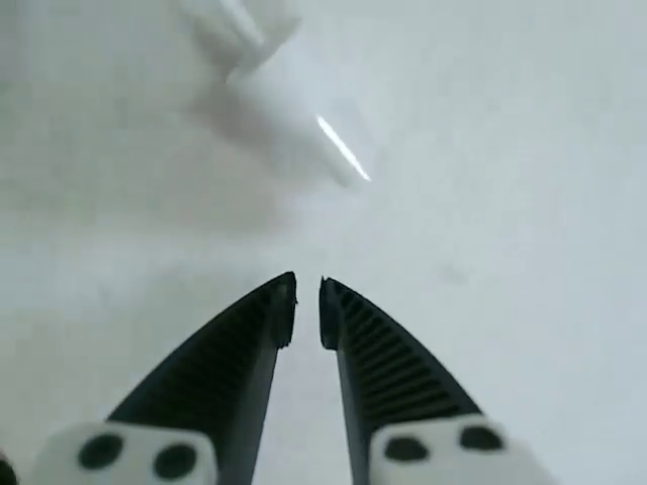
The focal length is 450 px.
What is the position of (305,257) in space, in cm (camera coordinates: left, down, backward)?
(1.0, 0.5, -15.9)

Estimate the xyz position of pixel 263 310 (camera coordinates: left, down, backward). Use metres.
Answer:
(0.018, 0.018, -0.121)

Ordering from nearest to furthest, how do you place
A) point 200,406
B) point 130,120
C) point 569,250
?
point 200,406 → point 130,120 → point 569,250

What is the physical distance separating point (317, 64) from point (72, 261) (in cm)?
9.7

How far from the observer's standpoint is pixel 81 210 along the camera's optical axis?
138 mm

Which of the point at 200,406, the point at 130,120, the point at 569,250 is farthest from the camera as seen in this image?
the point at 569,250

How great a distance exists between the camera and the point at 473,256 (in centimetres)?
17.3

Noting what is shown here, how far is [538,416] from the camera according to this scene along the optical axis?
212 millimetres

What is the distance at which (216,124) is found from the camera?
0.137 meters

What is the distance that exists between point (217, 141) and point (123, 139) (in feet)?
0.087

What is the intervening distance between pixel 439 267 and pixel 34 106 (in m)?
0.138

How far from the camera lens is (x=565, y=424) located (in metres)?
0.218

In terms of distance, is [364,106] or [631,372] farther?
[631,372]

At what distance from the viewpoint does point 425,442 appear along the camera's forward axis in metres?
0.076

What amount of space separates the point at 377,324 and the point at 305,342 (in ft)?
0.207

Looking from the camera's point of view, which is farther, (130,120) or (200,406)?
(130,120)

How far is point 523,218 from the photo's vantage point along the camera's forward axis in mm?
171

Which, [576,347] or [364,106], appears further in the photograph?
[576,347]

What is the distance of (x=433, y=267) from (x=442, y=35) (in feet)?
0.259

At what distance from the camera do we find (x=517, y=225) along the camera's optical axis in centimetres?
17.2

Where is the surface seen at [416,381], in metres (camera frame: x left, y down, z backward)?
(-0.017, 0.029, -0.094)

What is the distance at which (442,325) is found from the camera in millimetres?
181

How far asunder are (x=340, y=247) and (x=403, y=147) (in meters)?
0.040
